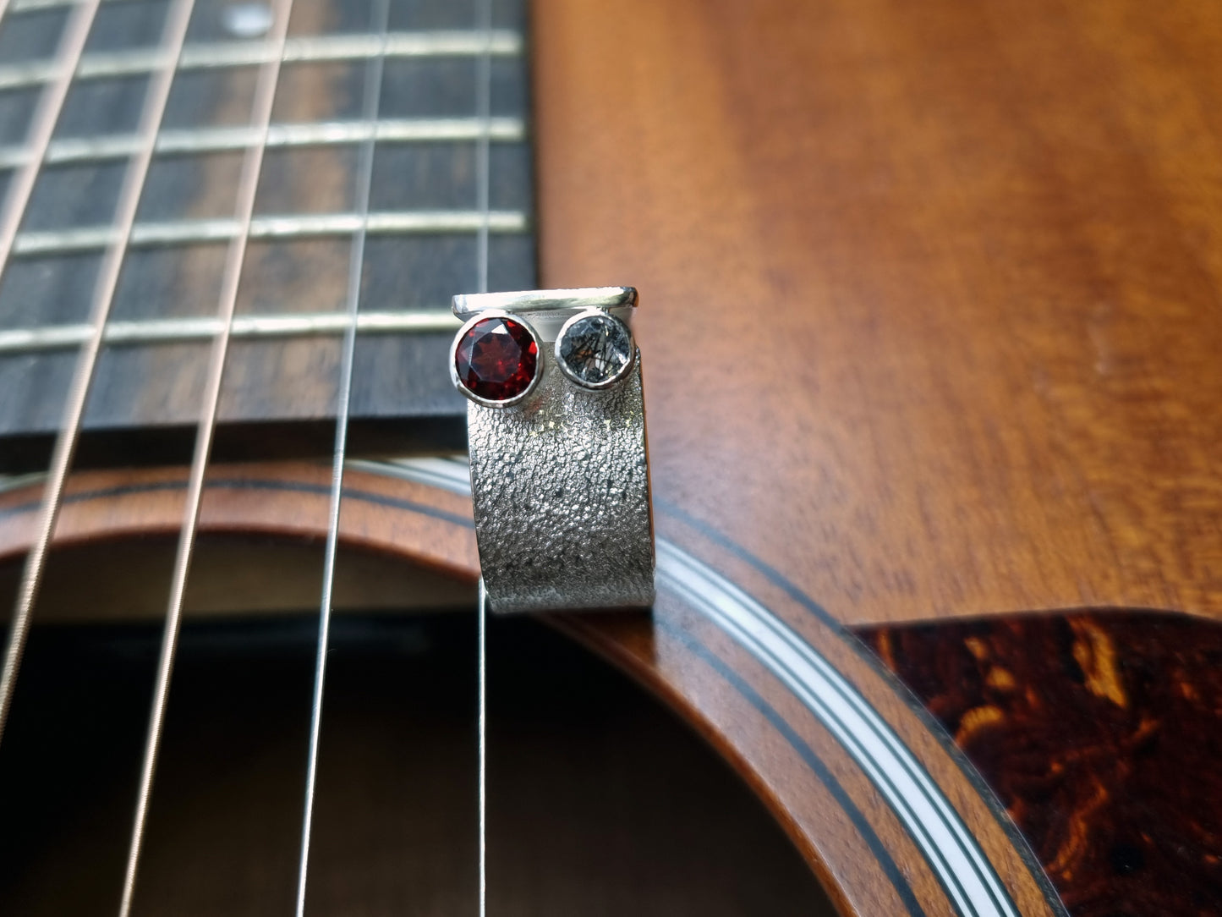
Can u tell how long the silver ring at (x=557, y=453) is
I'd put the silver ring at (x=557, y=453) at 0.8 inches.
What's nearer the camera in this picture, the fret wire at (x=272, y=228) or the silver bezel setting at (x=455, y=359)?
The silver bezel setting is nearer the lens.
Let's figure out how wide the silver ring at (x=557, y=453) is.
Looks like 0.4 inches.
